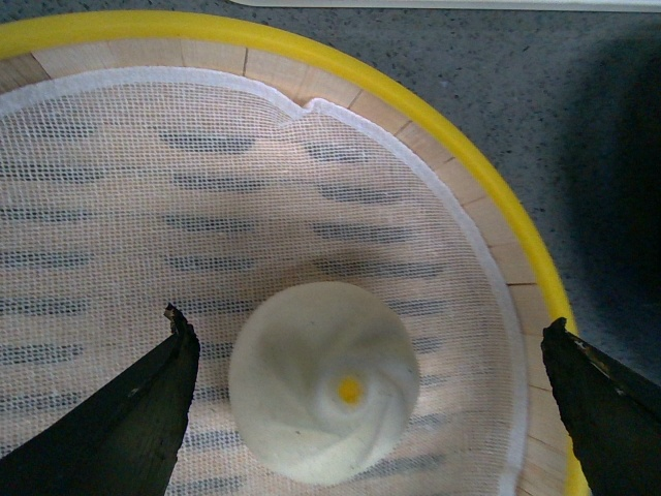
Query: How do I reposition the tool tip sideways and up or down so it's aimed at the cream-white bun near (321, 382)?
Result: 0.4 inches left and 0.2 inches down
